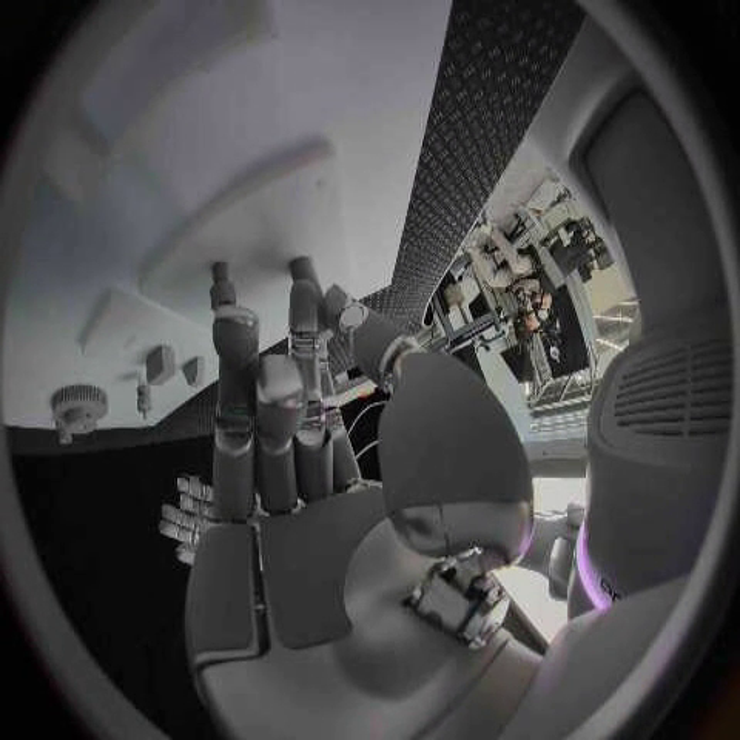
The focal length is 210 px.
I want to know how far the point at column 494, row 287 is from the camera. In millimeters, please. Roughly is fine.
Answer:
2170 mm.
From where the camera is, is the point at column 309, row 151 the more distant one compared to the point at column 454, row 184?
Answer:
No.
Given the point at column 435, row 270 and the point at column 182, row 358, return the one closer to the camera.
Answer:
The point at column 182, row 358.
